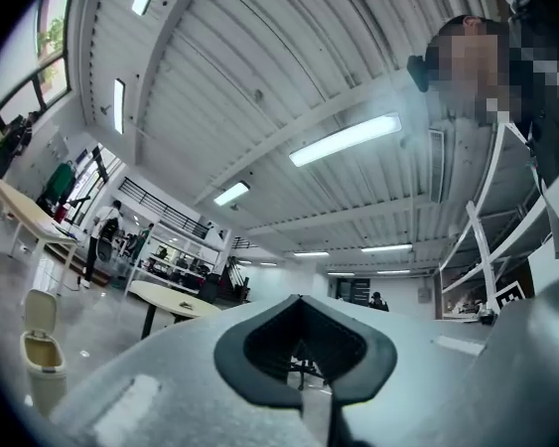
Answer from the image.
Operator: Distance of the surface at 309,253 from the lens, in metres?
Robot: Roughly 4.453m.
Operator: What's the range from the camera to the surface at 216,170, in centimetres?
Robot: 276.1cm from the camera.
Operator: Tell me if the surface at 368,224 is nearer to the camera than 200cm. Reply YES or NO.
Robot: NO
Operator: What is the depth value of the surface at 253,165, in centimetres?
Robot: The camera is 241.5cm from the surface at 253,165.
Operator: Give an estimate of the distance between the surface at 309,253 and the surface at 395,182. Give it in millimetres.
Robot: My estimate is 3160mm.
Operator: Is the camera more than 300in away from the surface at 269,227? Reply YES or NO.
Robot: NO
